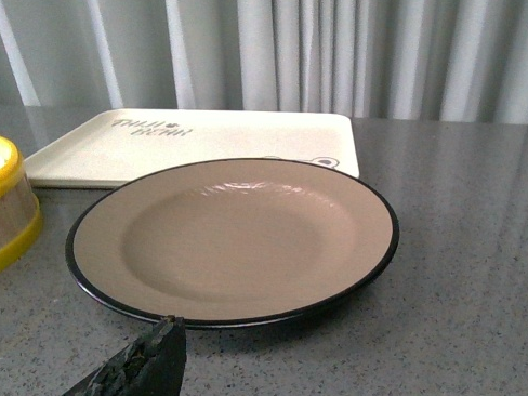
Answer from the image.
[request] Judging by the photo, is the round wooden steamer basket seen at (4, 206) left of the gripper fingertips or right of them?
[reply] left
[request] Along the horizontal axis of the image, is the round wooden steamer basket seen at (4, 206) left or right of the plate seen at (233, 242)?
[reply] left
[request] Would 10cm of travel straight ahead put the fingertips short of the round wooden steamer basket seen at (4, 206)? Return a boolean.
[reply] True
